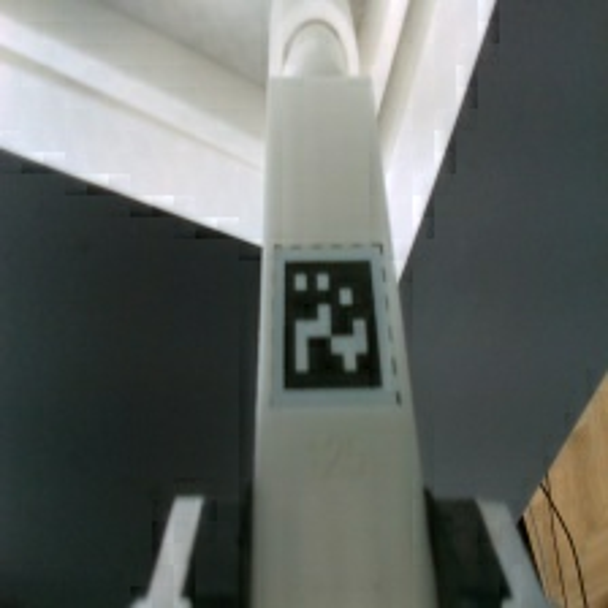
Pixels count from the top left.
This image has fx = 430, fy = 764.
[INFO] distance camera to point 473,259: 230 millimeters
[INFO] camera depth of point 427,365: 257 millimeters
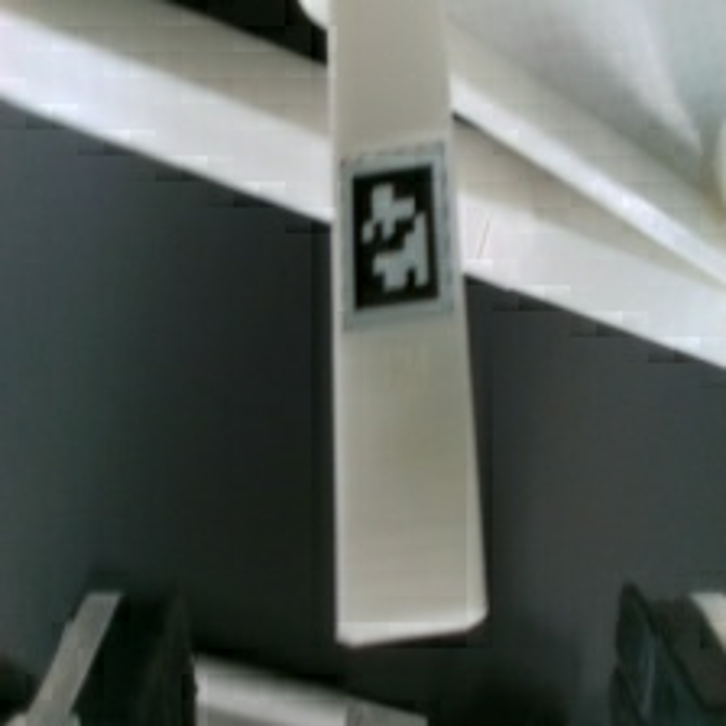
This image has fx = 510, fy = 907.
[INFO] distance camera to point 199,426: 311 millimeters
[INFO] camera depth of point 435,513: 113 millimeters
